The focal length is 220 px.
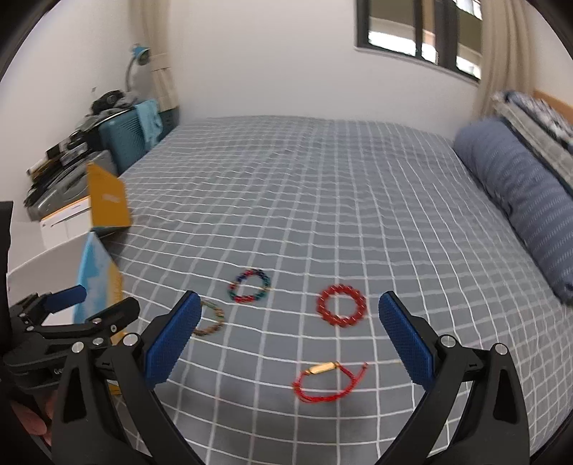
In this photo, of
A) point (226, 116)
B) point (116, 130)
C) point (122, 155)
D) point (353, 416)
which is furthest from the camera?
point (226, 116)

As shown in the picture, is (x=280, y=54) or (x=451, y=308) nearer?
(x=451, y=308)

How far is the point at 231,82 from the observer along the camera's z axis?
0.91m

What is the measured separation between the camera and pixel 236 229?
445mm

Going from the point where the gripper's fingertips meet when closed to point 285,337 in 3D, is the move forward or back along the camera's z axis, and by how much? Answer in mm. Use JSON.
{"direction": "forward", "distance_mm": 140}

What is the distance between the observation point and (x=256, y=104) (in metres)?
0.98

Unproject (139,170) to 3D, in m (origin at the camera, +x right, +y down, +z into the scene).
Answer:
(-0.621, -0.254, 0.718)

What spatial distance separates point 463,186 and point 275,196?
0.69 metres

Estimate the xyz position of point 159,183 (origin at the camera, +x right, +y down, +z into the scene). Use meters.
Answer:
(-0.442, -0.165, 0.626)

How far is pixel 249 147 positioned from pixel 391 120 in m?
0.71

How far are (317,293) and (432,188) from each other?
55.9cm

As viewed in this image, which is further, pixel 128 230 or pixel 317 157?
pixel 317 157

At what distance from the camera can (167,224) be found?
0.46 meters

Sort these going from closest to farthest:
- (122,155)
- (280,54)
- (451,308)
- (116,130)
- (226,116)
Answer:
(451,308) < (116,130) < (122,155) < (280,54) < (226,116)

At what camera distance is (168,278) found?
33.7 cm

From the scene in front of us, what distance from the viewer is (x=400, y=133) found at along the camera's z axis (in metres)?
0.86

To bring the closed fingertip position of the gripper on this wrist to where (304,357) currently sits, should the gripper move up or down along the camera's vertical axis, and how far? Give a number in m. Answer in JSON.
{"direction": "down", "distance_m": 0.120}

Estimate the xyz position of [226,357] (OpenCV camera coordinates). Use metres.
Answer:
(-0.085, 0.161, 0.243)

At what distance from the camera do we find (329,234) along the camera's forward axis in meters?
0.44

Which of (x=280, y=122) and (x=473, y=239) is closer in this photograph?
(x=473, y=239)

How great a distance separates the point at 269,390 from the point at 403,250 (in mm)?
345

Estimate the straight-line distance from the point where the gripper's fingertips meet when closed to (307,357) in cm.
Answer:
16.8

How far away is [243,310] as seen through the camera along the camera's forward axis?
30.2 cm

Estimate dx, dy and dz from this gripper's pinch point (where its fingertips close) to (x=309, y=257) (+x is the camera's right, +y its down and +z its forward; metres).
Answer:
(0.030, 0.006, 0.259)

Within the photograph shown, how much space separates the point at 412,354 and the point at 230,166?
72.6 centimetres

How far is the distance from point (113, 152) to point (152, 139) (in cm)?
22.7

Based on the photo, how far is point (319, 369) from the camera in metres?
0.23
